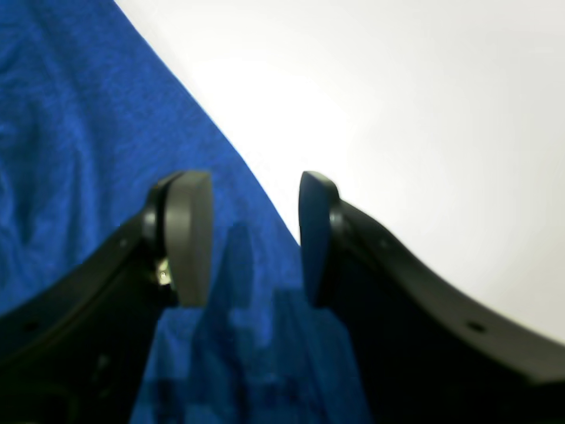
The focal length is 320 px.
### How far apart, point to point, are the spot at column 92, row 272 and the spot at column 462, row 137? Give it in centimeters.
20.5 centimetres

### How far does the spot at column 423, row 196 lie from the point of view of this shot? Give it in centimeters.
19.2 centimetres

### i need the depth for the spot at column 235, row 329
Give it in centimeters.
17.8 centimetres

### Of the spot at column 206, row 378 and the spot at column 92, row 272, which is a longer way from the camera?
the spot at column 206, row 378

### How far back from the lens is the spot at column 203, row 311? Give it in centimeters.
17.9 centimetres

